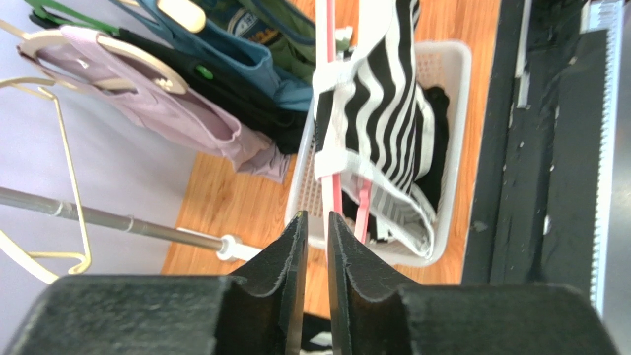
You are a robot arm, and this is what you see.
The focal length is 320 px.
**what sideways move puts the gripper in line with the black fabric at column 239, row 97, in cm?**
Estimate: 12.5 cm to the left.

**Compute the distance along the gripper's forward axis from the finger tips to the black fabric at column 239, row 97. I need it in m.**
Roughly 0.329 m ahead of the tips.

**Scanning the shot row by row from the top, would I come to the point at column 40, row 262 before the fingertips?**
No.

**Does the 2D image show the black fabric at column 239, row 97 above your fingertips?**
Yes.

